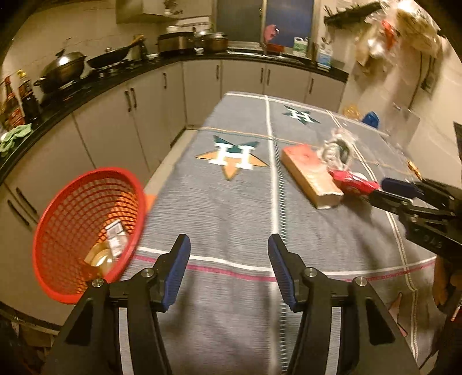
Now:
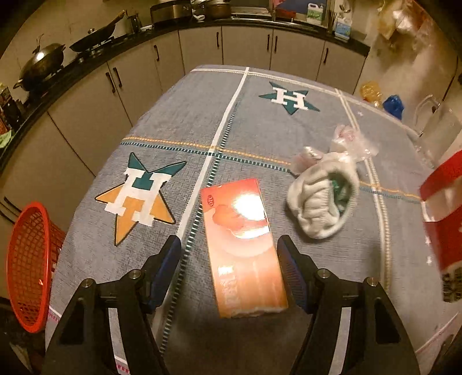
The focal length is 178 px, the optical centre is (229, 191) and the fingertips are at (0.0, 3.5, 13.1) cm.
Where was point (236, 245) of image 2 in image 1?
[312, 168]
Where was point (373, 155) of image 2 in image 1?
[358, 142]
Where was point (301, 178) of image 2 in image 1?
[322, 148]
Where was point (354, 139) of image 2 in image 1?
[345, 133]
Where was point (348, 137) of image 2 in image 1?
[342, 130]
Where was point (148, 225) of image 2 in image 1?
[249, 169]
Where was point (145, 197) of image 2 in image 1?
[240, 156]
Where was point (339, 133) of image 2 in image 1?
[334, 132]
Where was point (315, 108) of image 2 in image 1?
[317, 121]
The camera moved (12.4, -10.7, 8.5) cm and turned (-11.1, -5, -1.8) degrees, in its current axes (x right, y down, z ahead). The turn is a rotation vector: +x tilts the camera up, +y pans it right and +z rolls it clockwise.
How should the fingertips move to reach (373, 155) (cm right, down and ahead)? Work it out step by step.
Match in image 1: (358, 142)
Lens distortion: too large to triangulate
Depth ≈ 14.3 cm
Right of the camera ≈ 15.7 cm
Down from the camera ≈ -4.0 cm
Offset = (right, down, depth) − fingertips = (15.7, -4.0, 14.3) − (0.0, 3.5, 13.1) = (15.7, -7.5, 1.2) cm
Would closing now pinch that exact spot? no
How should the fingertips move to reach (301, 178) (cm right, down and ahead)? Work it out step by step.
Match in image 1: (322, 148)
Lens distortion: too large to triangulate
Depth ≈ 13.6 cm
Right of the camera ≈ 5.9 cm
Down from the camera ≈ -1.0 cm
Offset = (right, down, depth) − fingertips = (5.9, -1.0, 13.6) − (0.0, 3.5, 13.1) = (5.9, -4.5, 0.5) cm
Would closing now pinch that exact spot? no
